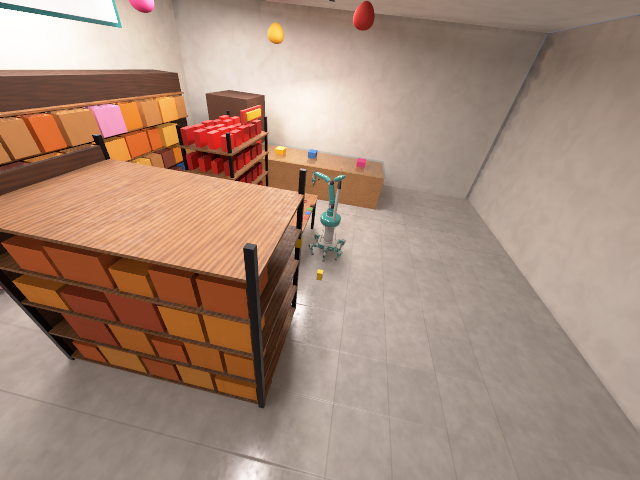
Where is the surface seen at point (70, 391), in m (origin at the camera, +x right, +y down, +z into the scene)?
(-2.520, 1.530, 2.480)

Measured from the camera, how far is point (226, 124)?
449.6 centimetres

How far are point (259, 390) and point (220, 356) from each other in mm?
531

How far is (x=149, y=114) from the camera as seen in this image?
489.1 centimetres

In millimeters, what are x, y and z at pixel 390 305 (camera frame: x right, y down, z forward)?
(1102, 1024, 3839)

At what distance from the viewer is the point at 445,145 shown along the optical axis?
22.606ft

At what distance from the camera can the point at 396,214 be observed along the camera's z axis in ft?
20.727

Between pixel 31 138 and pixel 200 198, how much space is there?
3070 millimetres

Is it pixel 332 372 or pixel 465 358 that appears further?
pixel 465 358

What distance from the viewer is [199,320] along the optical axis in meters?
1.854

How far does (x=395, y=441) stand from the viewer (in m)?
2.432

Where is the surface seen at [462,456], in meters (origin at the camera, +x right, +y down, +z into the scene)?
(1.388, 2.110, 2.392)

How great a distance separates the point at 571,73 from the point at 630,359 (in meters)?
4.945

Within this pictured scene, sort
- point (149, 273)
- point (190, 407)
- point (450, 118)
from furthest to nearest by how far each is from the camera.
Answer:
point (450, 118)
point (190, 407)
point (149, 273)

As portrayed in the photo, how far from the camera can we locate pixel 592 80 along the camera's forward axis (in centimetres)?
413.5

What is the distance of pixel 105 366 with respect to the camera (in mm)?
2701

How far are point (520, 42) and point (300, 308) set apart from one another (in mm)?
7437

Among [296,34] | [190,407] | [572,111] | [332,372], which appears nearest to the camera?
[190,407]

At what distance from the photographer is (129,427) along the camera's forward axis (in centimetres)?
230.1

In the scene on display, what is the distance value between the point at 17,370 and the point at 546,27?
977.1cm

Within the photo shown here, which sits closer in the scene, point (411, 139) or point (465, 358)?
point (465, 358)

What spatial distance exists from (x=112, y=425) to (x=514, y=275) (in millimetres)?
6339
